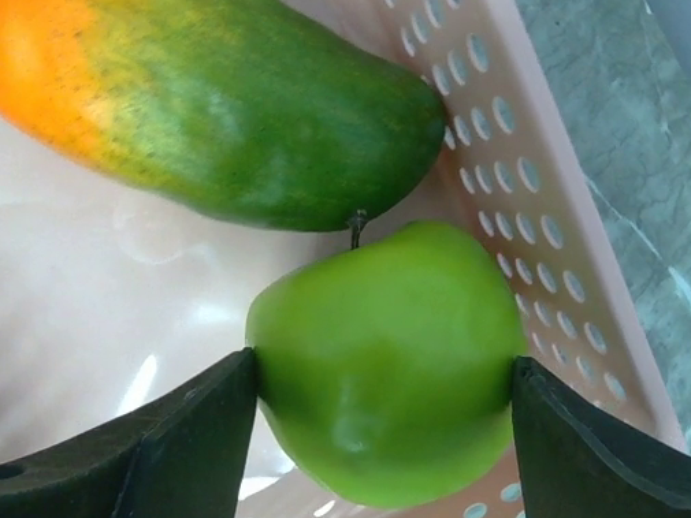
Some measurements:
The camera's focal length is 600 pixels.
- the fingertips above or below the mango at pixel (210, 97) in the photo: below
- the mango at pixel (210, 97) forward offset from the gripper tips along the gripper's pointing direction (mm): 43
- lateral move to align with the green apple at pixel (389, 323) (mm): 2 right
